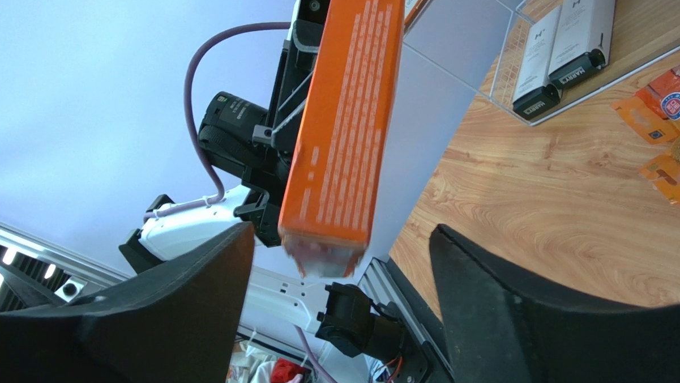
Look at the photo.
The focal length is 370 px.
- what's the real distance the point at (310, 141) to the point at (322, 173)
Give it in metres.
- 0.01 metres
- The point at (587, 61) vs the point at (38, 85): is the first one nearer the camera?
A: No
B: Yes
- B
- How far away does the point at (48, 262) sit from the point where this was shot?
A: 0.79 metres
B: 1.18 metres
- A
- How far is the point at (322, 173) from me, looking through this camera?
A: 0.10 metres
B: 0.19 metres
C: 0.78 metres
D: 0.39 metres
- A
